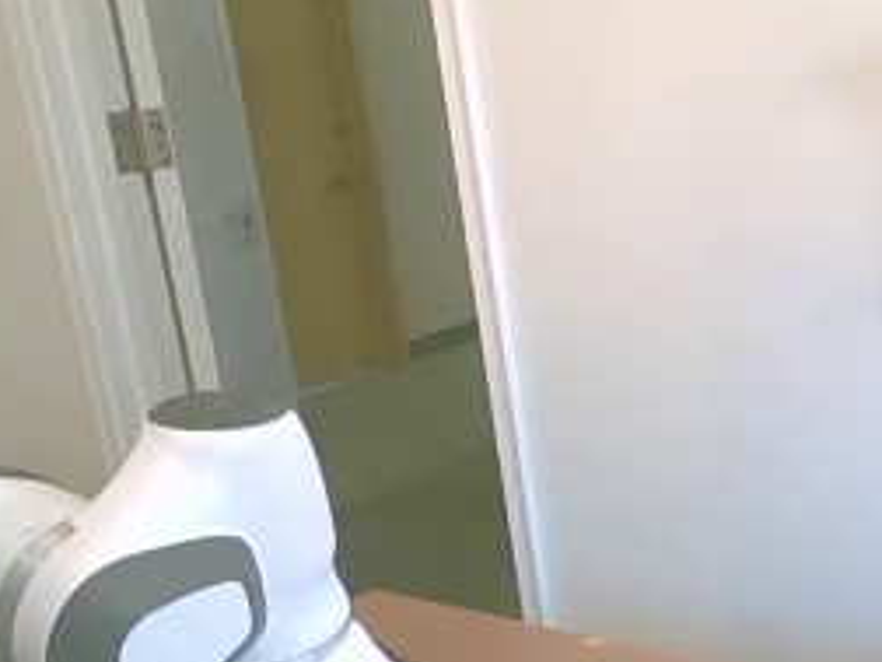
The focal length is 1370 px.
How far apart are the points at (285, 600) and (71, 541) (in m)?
0.11
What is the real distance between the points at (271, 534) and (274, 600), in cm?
3.6
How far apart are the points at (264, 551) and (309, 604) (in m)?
0.04
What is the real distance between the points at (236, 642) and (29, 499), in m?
0.13
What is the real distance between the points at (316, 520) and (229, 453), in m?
0.06
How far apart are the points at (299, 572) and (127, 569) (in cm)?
9.6
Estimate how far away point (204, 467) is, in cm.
64.8
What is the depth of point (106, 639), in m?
0.60
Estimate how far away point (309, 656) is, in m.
0.70
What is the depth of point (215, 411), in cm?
66.7
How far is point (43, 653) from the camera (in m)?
0.60
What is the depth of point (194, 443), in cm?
64.9
